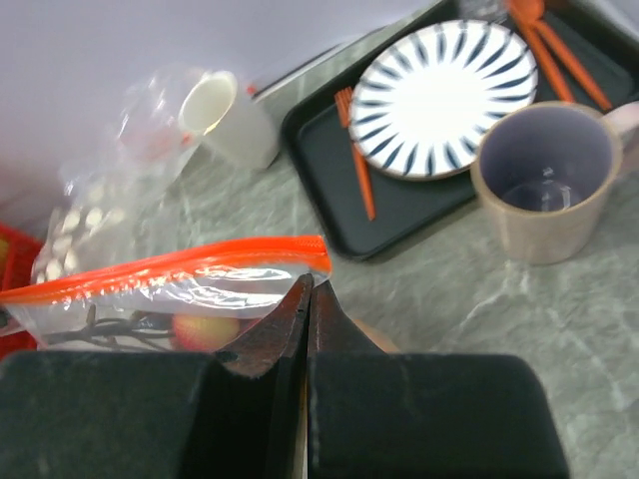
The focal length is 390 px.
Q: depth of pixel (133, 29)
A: 18.5 in from the camera.
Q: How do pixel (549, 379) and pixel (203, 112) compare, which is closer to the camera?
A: I'd say pixel (549, 379).
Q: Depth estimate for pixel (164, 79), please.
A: It's about 21.0 in away.
